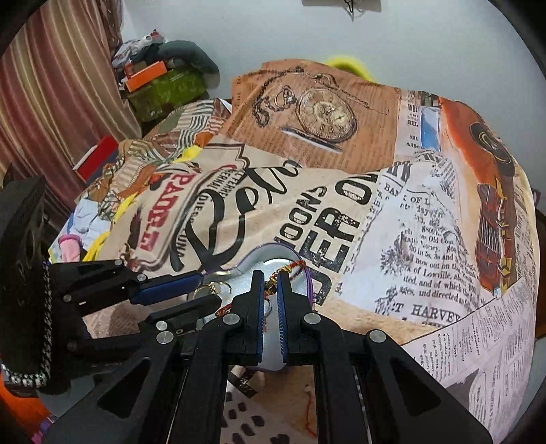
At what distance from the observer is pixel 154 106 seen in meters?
1.15

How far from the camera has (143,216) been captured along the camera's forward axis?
245 millimetres

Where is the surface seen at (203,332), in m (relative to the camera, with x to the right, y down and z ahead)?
(-0.023, 0.040, 0.069)

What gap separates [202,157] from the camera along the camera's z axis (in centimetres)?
39.9

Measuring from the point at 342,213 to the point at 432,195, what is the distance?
0.13 meters

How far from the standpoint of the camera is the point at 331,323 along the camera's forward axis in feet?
0.25

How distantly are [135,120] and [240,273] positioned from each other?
5.698 ft

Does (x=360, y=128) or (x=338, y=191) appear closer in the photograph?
(x=338, y=191)

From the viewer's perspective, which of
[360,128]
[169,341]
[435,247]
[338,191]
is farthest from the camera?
[360,128]

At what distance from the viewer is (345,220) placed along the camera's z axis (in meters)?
0.20

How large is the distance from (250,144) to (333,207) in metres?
0.25

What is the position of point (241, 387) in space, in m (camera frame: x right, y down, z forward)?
(-0.020, 0.129, 0.132)

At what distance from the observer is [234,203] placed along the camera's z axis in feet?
0.79

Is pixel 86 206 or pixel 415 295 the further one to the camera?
pixel 86 206

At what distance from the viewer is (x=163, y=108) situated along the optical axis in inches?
36.80

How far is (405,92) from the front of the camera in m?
0.42

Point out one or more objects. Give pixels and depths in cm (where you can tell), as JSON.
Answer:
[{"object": "red box", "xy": [96, 159], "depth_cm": 78.2}, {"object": "striped curtain", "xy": [51, 85]}, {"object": "tin", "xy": [270, 253], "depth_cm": 17.2}, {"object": "bracelet", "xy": [293, 266]}]

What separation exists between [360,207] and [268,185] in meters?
0.12
